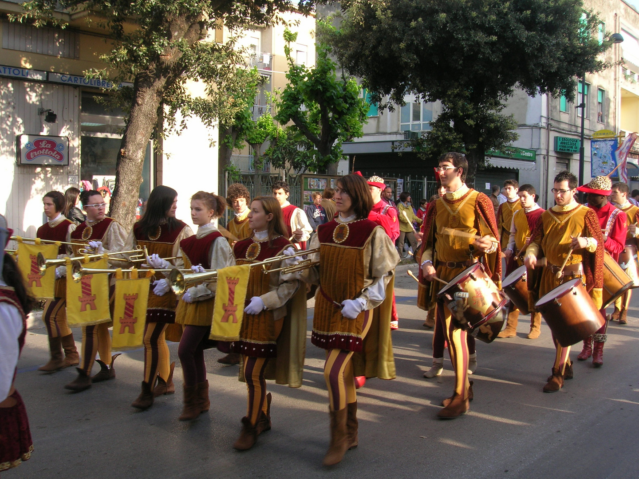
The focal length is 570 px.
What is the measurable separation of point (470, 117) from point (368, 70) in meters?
3.36

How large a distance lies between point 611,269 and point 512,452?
8.95ft

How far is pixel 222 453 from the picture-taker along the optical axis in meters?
4.00

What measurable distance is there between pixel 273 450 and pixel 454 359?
5.40 feet

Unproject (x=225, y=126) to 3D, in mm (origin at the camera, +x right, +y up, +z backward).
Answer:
(-1995, 2401, -12086)

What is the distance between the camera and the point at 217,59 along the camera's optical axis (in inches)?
400

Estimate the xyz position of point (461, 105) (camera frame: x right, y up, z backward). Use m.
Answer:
(4.10, 3.87, -16.45)

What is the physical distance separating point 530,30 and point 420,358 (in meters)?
12.7

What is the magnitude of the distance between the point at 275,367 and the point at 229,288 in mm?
818

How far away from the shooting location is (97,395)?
5227mm

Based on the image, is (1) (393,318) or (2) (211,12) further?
(2) (211,12)

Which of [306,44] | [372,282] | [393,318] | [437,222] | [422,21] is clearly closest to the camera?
[372,282]

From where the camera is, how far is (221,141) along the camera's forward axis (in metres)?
19.5

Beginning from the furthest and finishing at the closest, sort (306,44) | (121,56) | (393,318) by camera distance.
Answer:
(306,44) > (121,56) > (393,318)

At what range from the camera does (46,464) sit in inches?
152

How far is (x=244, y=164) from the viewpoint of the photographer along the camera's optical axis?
3011cm

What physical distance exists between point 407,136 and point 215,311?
23.9 metres

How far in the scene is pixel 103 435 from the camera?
4.33 m

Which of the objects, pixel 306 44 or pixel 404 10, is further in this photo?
pixel 306 44

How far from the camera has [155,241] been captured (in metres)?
4.77

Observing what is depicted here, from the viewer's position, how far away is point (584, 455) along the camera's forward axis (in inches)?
158

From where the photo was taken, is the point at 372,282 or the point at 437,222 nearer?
the point at 372,282

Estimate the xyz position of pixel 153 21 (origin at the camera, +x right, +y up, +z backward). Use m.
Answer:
(-2.80, 3.69, -9.61)
